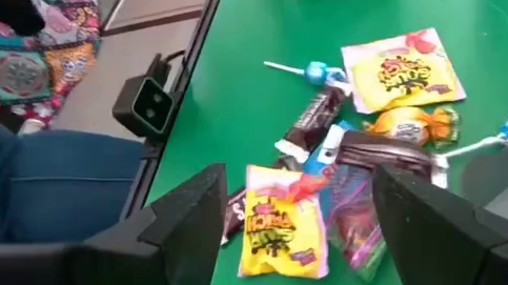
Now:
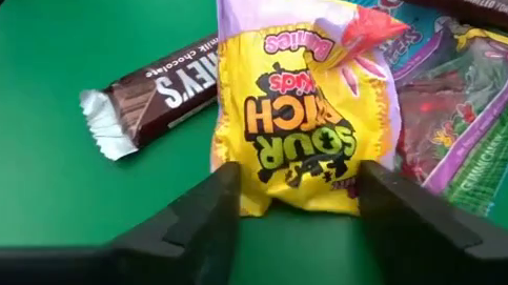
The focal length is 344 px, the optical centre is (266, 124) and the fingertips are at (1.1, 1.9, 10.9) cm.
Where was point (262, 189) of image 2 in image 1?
[254, 258]
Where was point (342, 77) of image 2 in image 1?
[298, 206]
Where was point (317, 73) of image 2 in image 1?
[282, 204]
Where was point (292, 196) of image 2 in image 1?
[274, 263]
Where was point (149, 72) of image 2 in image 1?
[230, 200]
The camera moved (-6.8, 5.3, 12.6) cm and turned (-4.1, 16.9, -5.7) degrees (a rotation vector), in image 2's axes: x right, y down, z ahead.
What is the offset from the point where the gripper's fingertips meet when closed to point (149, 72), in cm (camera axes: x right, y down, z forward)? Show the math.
In image 1: (230, 200)
Lens distortion: small
With the camera's turn undone = (230, 200) rotated by (4.1, -16.9, 5.7) degrees = (115, 170)
Disparity in y = 170 − 72 = 98 px
Pixels from centre = 170 − 124 = 46 px
Depth = (focal length × move down − pixels from centre × move ahead) ÷ disparity = (344 × 5.3 − 46 × 12.6) ÷ 98 = (1823.2 − 579.6) ÷ 98 = 1243.6 ÷ 98 = 12.7 cm
Right of the camera = (x − centre x) × depth ÷ focal length = (149 − 266) × 12.7 ÷ 344 = -4.3 cm
Down from the camera = (y − centre y) × depth ÷ focal length = (72 − 124) × 12.7 ÷ 344 = -1.9 cm
Offset = (right, down, depth) − fingertips = (-4.3, -1.9, 12.7) − (1.1, 1.9, 10.9) = (-5.4, -3.8, 1.8) cm
Between the fingers? no
